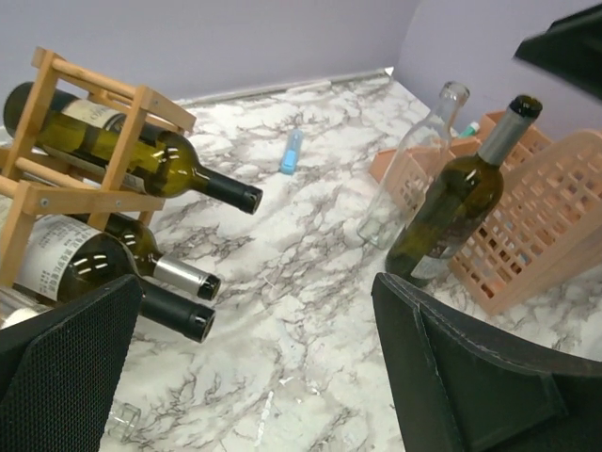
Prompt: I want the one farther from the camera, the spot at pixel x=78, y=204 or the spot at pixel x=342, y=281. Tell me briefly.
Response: Looks like the spot at pixel x=342, y=281.

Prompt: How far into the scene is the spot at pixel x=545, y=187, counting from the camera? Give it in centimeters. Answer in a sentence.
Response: The camera is 49.1 centimeters from the spot at pixel x=545, y=187.

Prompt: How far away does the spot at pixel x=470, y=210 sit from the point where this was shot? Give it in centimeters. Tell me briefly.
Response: About 47.0 centimeters.

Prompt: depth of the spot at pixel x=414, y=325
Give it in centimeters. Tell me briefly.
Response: Looks like 11.1 centimeters.

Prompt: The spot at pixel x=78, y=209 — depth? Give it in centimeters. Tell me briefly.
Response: Roughly 32.9 centimeters.

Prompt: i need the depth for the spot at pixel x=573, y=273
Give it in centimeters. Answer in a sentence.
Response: I'd estimate 65.9 centimeters.

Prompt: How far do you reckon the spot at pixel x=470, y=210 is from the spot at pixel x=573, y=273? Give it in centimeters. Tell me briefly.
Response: Straight line: 31.4 centimeters.

